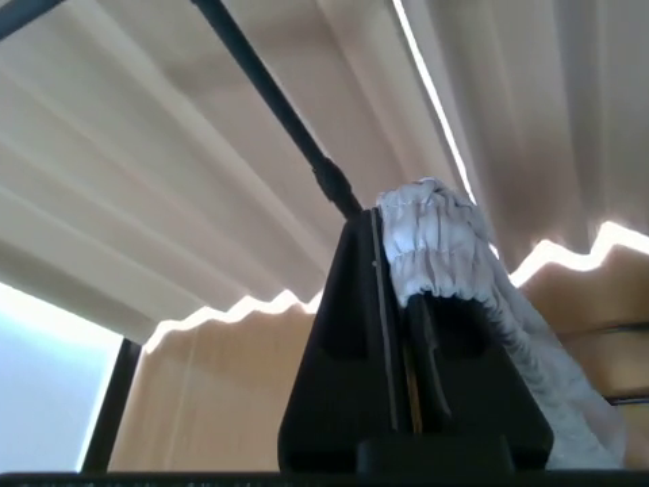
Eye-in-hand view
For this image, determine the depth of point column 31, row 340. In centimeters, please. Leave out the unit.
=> 141.9
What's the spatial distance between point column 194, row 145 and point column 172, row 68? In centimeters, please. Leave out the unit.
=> 16.4
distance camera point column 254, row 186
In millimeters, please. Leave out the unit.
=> 906
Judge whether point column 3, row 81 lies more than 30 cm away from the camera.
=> yes
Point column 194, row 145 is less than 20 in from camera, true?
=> no
